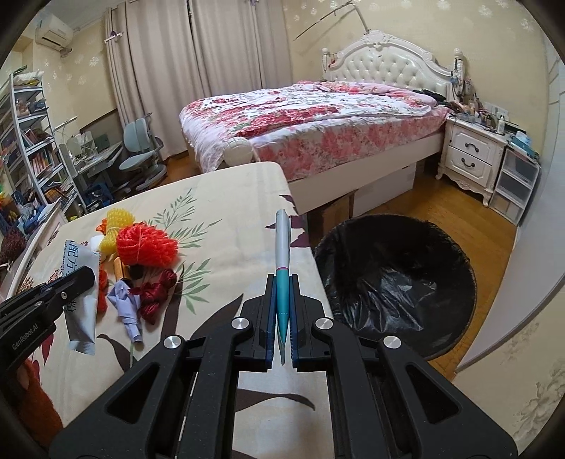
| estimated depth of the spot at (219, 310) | 20 cm |
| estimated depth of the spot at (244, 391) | 14 cm |
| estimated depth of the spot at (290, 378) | 14 cm |
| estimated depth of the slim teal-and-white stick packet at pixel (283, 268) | 12 cm |
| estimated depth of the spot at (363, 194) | 116 cm |
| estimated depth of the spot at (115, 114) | 187 cm |
